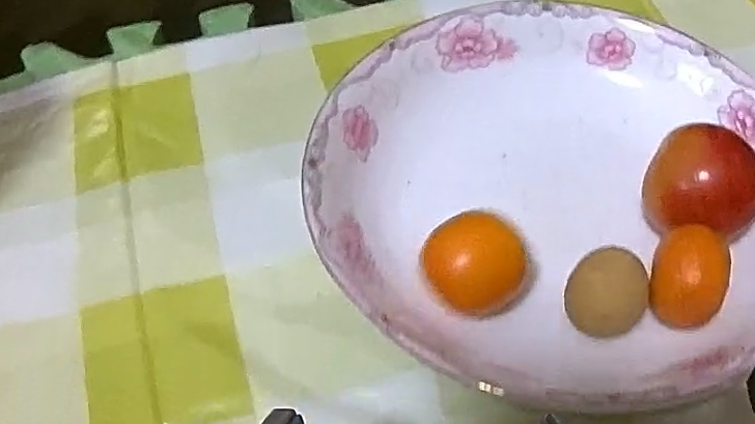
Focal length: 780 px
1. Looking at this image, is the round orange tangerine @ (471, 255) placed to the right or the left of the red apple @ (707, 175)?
left
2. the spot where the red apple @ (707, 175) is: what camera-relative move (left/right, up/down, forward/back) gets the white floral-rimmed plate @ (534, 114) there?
0.049m to the right, 0.031m down, 0.066m back
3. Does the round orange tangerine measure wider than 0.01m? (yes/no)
yes
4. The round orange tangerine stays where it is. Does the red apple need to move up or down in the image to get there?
down
